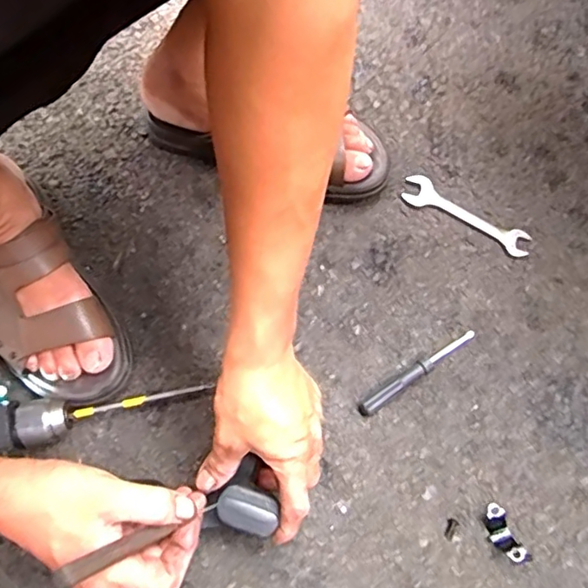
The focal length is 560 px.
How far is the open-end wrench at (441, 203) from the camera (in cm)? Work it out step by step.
Edges: (405, 178), (530, 241)
Physical span across the line of sight ≈ 14.6 cm
Span in pixels = √((530 - 405)² + (241 - 178)²) = 140 px
Depth = focal length · physical span / span in pixels = 560 · 14.6 / 140 = 58.4 cm
